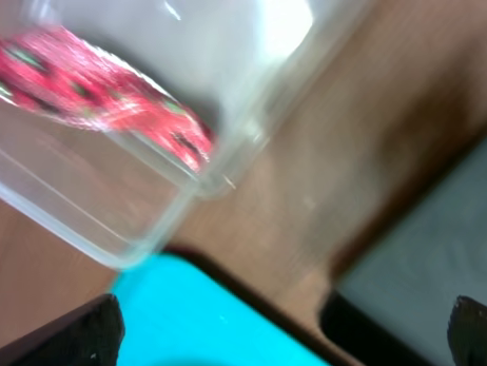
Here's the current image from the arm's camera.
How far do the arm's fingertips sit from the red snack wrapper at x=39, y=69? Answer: 20.4 cm
